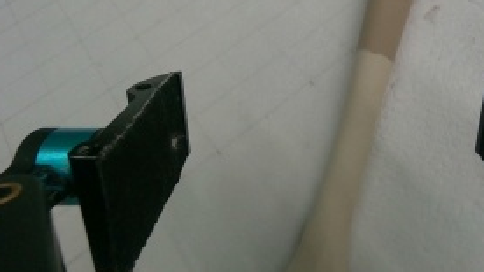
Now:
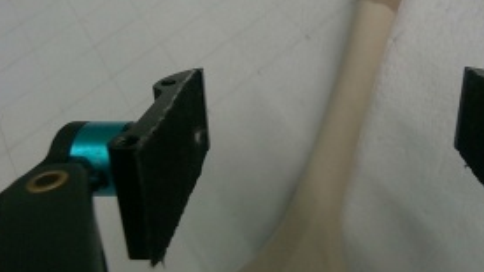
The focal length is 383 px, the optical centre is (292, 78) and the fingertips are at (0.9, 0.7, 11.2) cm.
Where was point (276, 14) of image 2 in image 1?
[282, 61]
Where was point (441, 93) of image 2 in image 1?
[435, 137]
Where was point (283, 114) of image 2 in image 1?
[290, 156]
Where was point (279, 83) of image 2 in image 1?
[286, 126]
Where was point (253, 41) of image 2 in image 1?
[261, 86]
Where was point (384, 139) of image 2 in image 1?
[385, 180]
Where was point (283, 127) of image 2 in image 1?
[291, 168]
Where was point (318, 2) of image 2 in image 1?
[321, 50]
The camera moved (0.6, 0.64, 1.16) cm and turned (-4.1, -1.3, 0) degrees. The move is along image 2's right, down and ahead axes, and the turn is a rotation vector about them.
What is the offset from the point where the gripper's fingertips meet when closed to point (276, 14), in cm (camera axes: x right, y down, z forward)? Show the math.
Same point in image 1: (282, 61)
Lens distortion: small
Corrected for the turn = (282, 61) rotated by (4.1, 1.3, 0) degrees = (291, 33)
Parallax in y = 33 − 14 = 19 px
Pixels from centre = 33 − 78 = -45 px
Depth = (focal length × move down − pixels from centre × move ahead) ÷ parallax = (383 × 0.64 − (-45) × 1.16) ÷ 19 = (245.12 − (-52.2)) ÷ 19 = 297.32 ÷ 19 = 15.6 cm
Right of the camera = (x − centre x) × depth ÷ focal length = (276 − 292) × 15.6 ÷ 383 = -0.7 cm
Down from the camera = (y − centre y) × depth ÷ focal length = (14 − 78) × 15.6 ÷ 383 = -2.6 cm
From the fingertips = (right, down, depth) − fingertips = (-0.7, -2.6, 15.6) − (0.9, 0.7, 11.2) = (-1.6, -3.3, 4.4) cm
Is that point where the fingertips would close? no
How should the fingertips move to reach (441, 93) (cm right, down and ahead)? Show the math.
Same point in image 1: (435, 137)
Lens distortion: small
Corrected for the turn = (435, 137) rotated by (4.1, 1.3, 0) degrees = (444, 110)
Parallax in y = 110 − 93 = 17 px
Pixels from centre = 110 − 78 = 32 px
Depth = (focal length × move down − pixels from centre × move ahead) ÷ parallax = (383 × 0.64 − 32 × 1.16) ÷ 17 = (245.12 − 37.12) ÷ 17 = 208 ÷ 17 = 12.2 cm
Right of the camera = (x − centre x) × depth ÷ focal length = (441 − 292) × 12.2 ÷ 383 = 4.7 cm
Down from the camera = (y − centre y) × depth ÷ focal length = (93 − 78) × 12.2 ÷ 383 = 0.5 cm
From the fingertips = (right, down, depth) − fingertips = (4.7, 0.5, 12.2) − (0.9, 0.7, 11.2) = (3.8, -0.2, 1.0) cm
Is that point where the fingertips would close? maybe
